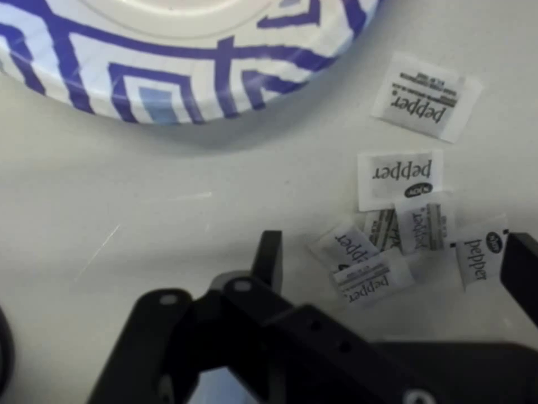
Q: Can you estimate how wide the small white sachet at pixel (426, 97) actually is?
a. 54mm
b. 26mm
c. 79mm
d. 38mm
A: b. 26mm
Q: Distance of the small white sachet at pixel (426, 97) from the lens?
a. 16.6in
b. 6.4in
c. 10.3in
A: b. 6.4in
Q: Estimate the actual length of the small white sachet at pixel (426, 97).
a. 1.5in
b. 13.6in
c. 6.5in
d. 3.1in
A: a. 1.5in
